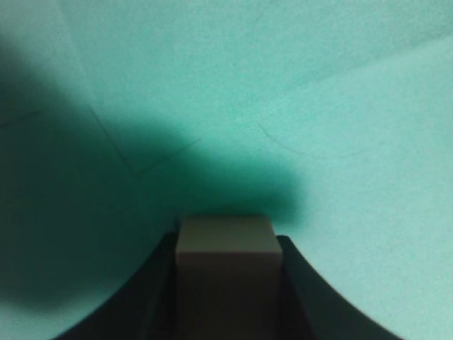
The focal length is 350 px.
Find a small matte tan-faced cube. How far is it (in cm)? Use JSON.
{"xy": [228, 255], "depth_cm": 9.9}
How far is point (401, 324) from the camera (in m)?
0.14
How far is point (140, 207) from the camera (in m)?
0.12
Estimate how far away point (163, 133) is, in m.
0.12
